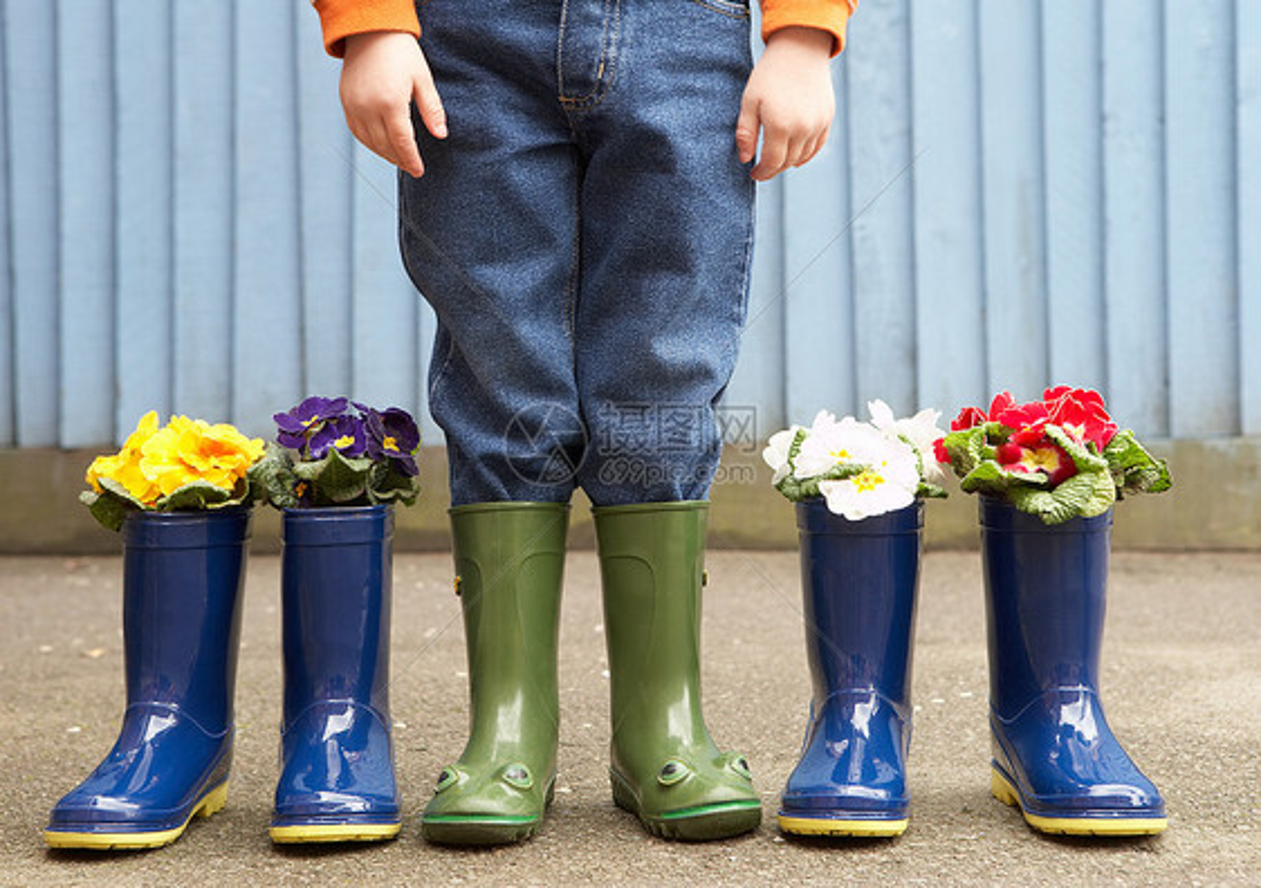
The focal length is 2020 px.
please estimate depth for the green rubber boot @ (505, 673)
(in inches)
49.6 inches
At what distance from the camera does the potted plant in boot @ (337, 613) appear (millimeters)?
1256 millimeters
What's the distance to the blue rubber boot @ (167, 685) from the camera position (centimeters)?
126.7 centimeters
